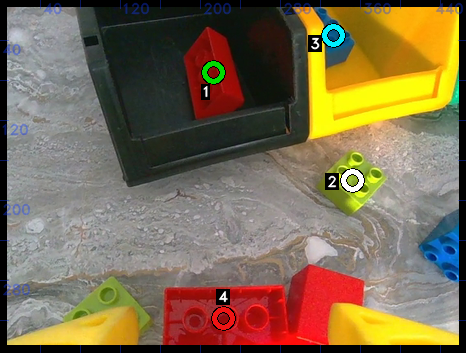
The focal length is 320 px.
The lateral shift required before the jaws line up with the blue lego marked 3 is 9 centimeters to the right.
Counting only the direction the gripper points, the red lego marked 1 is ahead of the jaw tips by 17 centimeters.
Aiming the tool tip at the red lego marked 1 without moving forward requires 1 centimeter to the left and 6 centimeters up.
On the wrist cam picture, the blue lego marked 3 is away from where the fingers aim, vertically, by 8 centimeters up.
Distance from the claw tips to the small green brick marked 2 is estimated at 15 centimeters.
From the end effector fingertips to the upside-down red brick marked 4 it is 8 centimeters.
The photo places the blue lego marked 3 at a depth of 27 centimeters.
